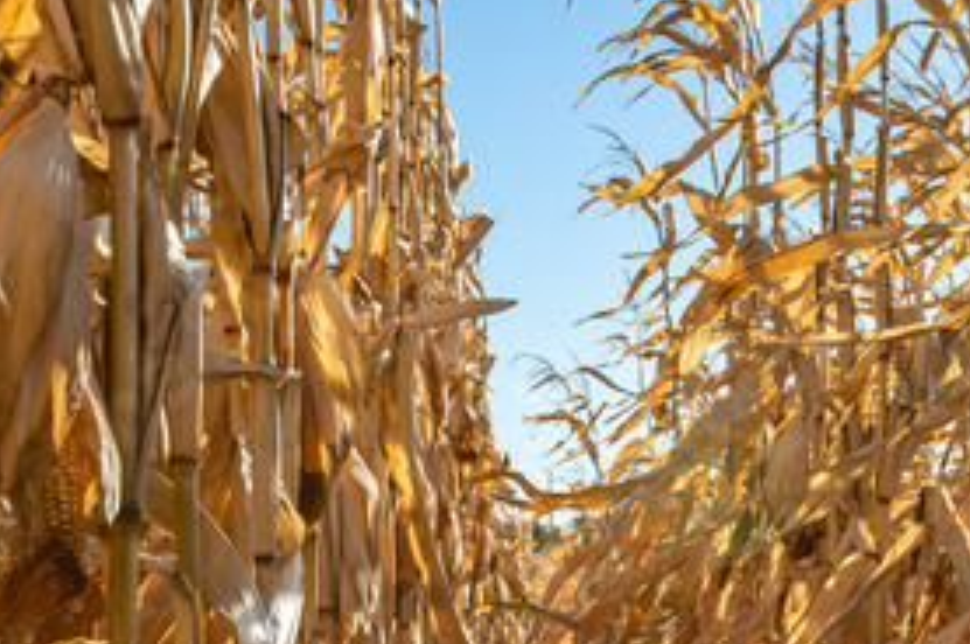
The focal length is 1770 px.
Input: Please report the distance between the lens and the corn husk located at column 33, row 306. (Unit: inches) Round it.
Output: Close to 34 inches.
Input: How far from the camera would you say the surface at column 103, row 15 is? (Unit: inches) Round it.
Output: It's about 35 inches away.
Input: how far away is the surface at column 36, row 134 from the camera in this shot
(Unit: inches) Round it.
Output: About 35 inches from the camera.
Input: How far is the corn husk located at column 33, row 306 from the surface at column 103, row 15? (Unit: inches) Round it.
Output: About 6 inches apart.
